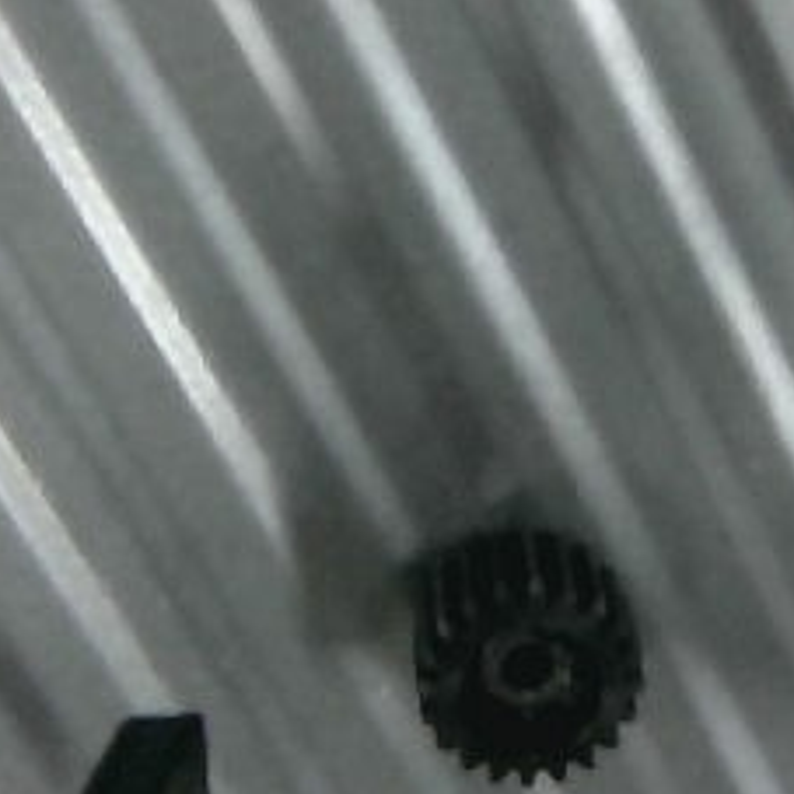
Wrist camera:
**Planning a pinch grasp on the small black gear seen at (529, 652): how wide is it (m)?**
0.021

**What is the distance between the camera and the small black gear seen at (529, 652) (m)?**
0.155

